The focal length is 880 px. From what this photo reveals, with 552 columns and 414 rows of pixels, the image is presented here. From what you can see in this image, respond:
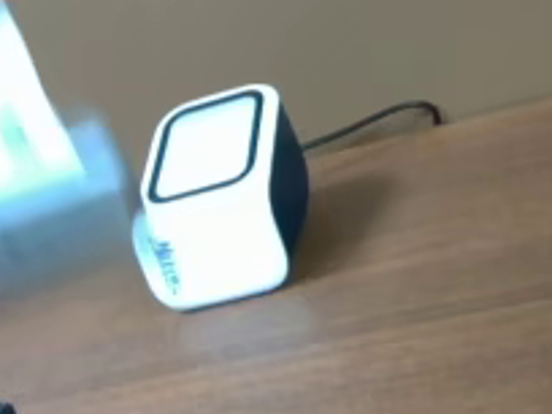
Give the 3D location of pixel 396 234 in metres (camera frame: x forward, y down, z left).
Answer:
(0.527, 0.016, -0.074)

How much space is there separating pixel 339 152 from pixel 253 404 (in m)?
0.265

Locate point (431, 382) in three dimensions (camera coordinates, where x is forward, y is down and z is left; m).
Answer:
(0.399, 0.079, -0.071)

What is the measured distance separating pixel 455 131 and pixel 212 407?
0.883ft

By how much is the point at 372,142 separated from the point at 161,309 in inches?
7.81

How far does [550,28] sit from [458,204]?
0.153m

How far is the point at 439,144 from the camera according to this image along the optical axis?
1.985 ft

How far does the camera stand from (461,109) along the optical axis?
2.061ft

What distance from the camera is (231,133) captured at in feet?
1.832

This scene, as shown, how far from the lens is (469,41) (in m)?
0.598

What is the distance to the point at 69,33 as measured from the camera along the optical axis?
2.215 feet

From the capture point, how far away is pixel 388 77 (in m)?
0.628

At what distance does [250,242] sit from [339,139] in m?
0.179

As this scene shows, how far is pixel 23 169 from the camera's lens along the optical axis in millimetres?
196

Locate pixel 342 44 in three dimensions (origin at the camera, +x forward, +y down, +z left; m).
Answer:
(0.624, -0.116, -0.049)

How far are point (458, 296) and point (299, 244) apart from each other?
0.470ft

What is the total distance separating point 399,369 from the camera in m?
0.418

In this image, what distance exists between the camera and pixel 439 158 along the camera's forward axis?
0.589 m
